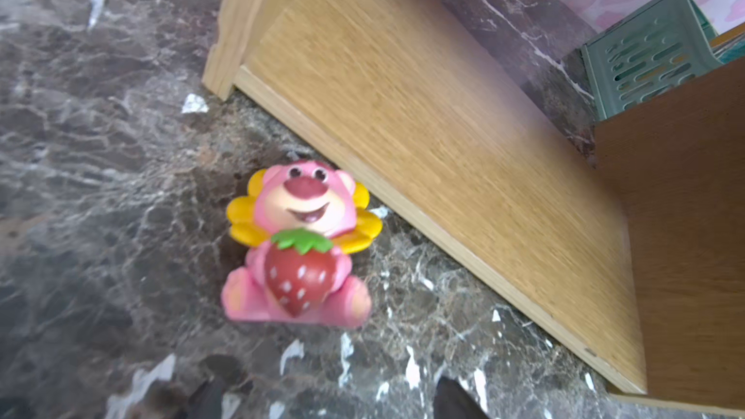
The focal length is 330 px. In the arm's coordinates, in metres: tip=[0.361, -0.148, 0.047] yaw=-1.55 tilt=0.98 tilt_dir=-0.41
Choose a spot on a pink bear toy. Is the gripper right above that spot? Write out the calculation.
Pink bear toy: pixel (304, 222)
Going straight down, the gripper lands at: (283, 387)
Gap right in the picture ≈ -0.010 m (measured in the arm's xy plane; from this camera angle, the point appears right of the landing spot)
Gap up in the picture ≈ 0.049 m
Picture right, in the arm's axes = (cos(yaw), sin(yaw)) = (cos(-1.55), sin(-1.55)) = (0.021, -1.000)
Picture up, in the arm's axes = (-sin(yaw), cos(yaw)) = (1.000, 0.021)
Move = gap right · picture right + gap up · picture up = -0.010 · (0.021, -1.000) + 0.049 · (1.000, 0.021) = (0.049, 0.011) m
New position = tip + move = (0.361, -0.148) + (0.049, 0.011) = (0.410, -0.137) m
Distance to move = √(0.049² + 0.011²) = 0.050 m
Lined up (within 0.02 m)? 0.050 ≥ 0.02, so no
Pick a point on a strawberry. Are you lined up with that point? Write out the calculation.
Strawberry: pixel (300, 260)
Going straight down, the gripper lands at: (283, 387)
Gap right in the picture ≈ -0.014 m (measured in the arm's xy plane; from this camera angle, the point appears right of the landing spot)
Gap up in the picture ≈ 0.035 m
Picture right, in the arm's axes = (cos(yaw), sin(yaw)) = (cos(-1.55), sin(-1.55)) = (0.021, -1.000)
Picture up, in the arm's axes = (-sin(yaw), cos(yaw)) = (1.000, 0.021)
Move = gap right · picture right + gap up · picture up = -0.014 · (0.021, -1.000) + 0.035 · (1.000, 0.021) = (0.035, 0.015) m
New position = tip + move = (0.361, -0.148) + (0.035, 0.015) = (0.396, -0.133) m
Distance to move = √(0.035² + 0.015²) = 0.038 m
Lined up (within 0.02 m)? 0.038 ≥ 0.02, so no
